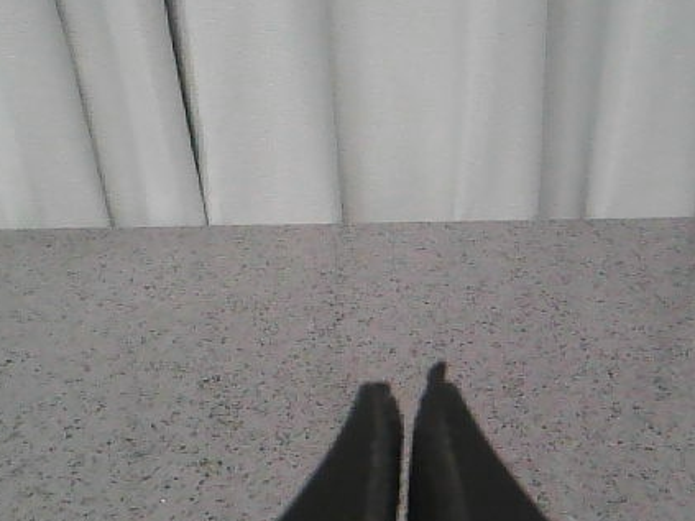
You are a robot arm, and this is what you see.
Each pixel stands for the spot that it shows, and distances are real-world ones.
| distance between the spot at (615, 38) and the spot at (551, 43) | 5 centimeters |
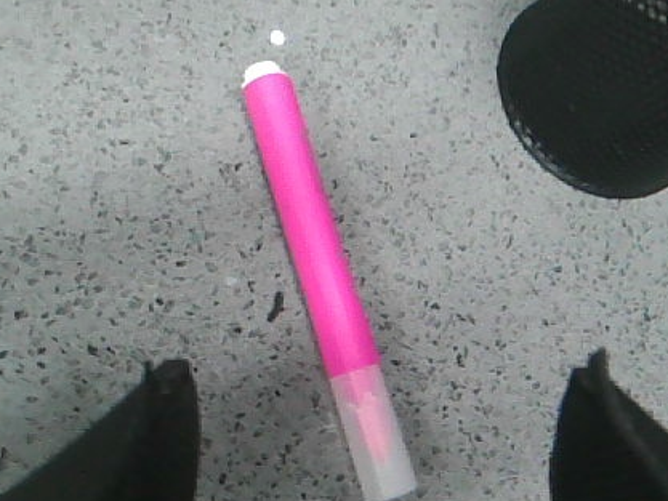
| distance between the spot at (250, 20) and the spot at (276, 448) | 13 centimeters |
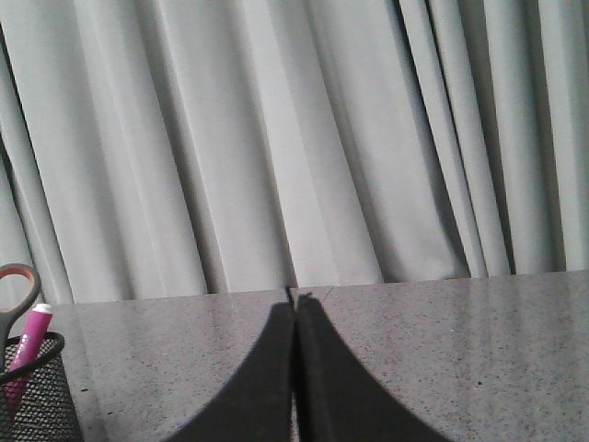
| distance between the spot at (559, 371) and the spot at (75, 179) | 72 centimeters |
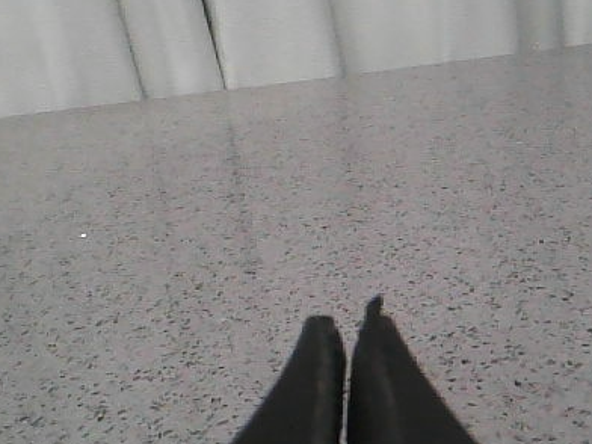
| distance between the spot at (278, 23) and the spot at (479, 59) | 18 centimeters |
